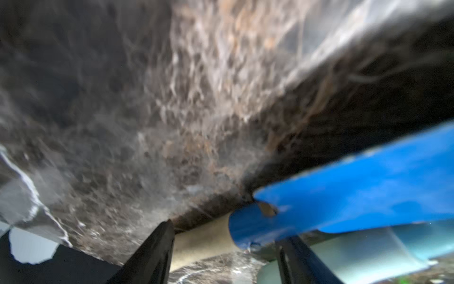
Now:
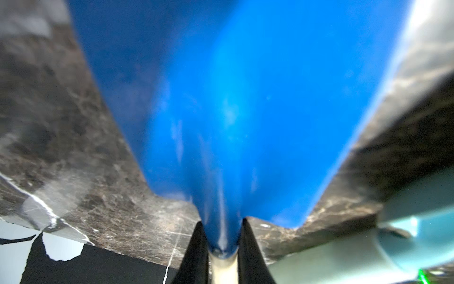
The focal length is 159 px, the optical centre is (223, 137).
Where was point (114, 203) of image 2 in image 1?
[119, 185]
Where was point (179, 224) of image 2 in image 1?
[184, 216]
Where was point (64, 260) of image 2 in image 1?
[32, 263]
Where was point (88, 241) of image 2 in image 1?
[66, 240]
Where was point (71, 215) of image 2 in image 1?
[59, 201]
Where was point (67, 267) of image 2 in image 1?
[33, 271]
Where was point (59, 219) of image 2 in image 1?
[41, 208]
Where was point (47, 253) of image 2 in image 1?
[12, 253]
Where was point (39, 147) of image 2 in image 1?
[59, 106]
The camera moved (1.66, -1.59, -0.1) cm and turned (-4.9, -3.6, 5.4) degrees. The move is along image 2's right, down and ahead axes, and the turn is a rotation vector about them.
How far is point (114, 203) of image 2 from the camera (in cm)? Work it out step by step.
Match in image 1: (119, 185)
Lens distortion: small
Without the rotation = (119, 185) rotated by (4.9, 3.6, -5.4) degrees = (139, 178)
Disparity in x = 139 - 114 = 25 px
Pixels from centre = 139 - 223 = -84 px
Depth = (focal length * move right - pixels from centre * move ahead) / disparity = (159 * 1.66 - (-84) * (-0.1)) / 25 = (263.94 - 8.4) / 25 = 255.54 / 25 = 10.2 cm
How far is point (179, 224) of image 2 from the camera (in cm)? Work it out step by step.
Match in image 1: (184, 216)
Lens distortion: small, but non-square pixels can throw off triangulation
Depth ~ 11.6 cm
